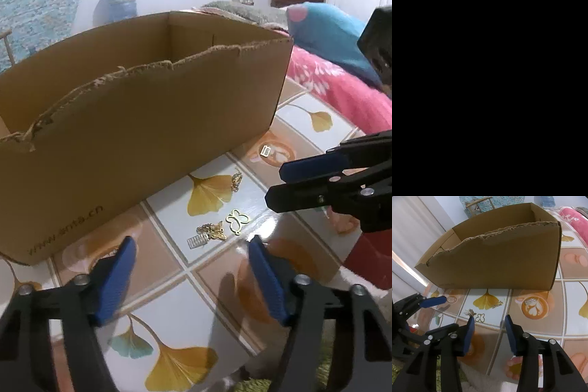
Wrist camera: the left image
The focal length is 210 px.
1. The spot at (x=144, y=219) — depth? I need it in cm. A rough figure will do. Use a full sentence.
The range from the camera to the spot at (x=144, y=219) is 16 centimetres.
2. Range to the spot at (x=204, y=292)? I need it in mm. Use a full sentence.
The distance between the lens and the spot at (x=204, y=292) is 133 millimetres.
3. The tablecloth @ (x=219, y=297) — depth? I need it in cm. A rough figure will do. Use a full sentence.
In this image, the depth of the tablecloth @ (x=219, y=297) is roughly 13 centimetres.
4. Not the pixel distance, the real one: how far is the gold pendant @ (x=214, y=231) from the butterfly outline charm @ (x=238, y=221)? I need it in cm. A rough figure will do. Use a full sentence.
A straight line from the gold pendant @ (x=214, y=231) to the butterfly outline charm @ (x=238, y=221) would be 2 centimetres long.
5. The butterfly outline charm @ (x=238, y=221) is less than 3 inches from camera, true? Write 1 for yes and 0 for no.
0
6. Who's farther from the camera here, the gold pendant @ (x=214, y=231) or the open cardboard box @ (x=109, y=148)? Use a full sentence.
Of the gold pendant @ (x=214, y=231) and the open cardboard box @ (x=109, y=148), the one sitting further away is the gold pendant.
